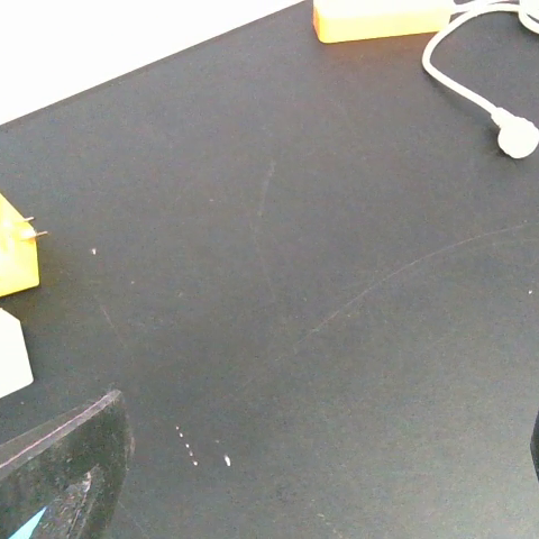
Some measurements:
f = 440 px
Query: Is the strip of image to the left of the yellow cube socket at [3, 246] narrower than the strip to its right?
Result: yes
Query: Which is nearer to bumping into the bottom border of the picture: the yellow cube socket or the white plug block at [0, 371]?
Result: the white plug block
Query: If a printed copy of the photo were rotated by 180 degrees twice, where would the yellow cube socket be, right or left?
Result: left
